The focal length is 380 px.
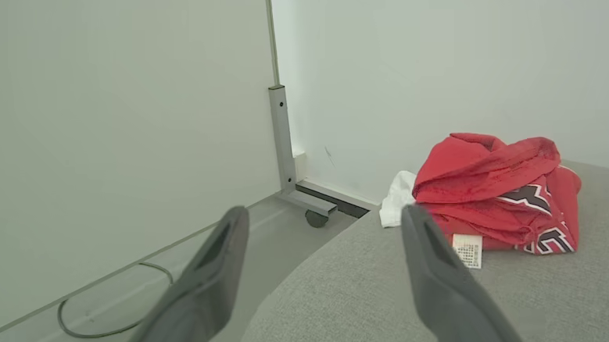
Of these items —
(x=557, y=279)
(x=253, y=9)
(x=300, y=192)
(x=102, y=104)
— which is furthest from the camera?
(x=300, y=192)

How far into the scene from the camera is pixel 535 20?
0.651 m

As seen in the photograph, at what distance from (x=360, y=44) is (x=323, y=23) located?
12.0 centimetres

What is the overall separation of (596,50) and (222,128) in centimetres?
75.3

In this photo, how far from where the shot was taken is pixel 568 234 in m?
0.318

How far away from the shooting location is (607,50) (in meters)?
0.593

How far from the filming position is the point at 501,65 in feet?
2.322

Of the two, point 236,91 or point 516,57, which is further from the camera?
point 236,91

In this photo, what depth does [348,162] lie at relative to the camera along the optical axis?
103.3 cm

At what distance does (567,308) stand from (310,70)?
86.7 cm

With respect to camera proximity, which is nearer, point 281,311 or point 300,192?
point 281,311

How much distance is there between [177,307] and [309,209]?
0.991 meters

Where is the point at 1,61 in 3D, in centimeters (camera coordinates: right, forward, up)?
(-47.8, 62.3, 17.3)

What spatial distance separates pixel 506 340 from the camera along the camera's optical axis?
0.207 ft

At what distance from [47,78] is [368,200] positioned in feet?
2.446

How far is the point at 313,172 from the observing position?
1.139m

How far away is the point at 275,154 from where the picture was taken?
107.8 centimetres

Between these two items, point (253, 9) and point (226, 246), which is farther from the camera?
point (253, 9)

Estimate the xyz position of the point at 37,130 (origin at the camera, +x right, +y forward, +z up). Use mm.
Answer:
(-458, 673, 70)

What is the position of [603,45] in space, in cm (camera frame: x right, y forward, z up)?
(47.9, 59.5, 20.2)

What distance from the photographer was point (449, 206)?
1.140 ft

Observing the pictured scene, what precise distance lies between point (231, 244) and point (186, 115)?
2.695 feet

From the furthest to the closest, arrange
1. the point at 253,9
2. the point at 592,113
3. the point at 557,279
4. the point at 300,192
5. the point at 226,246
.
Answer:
the point at 300,192 → the point at 253,9 → the point at 592,113 → the point at 557,279 → the point at 226,246
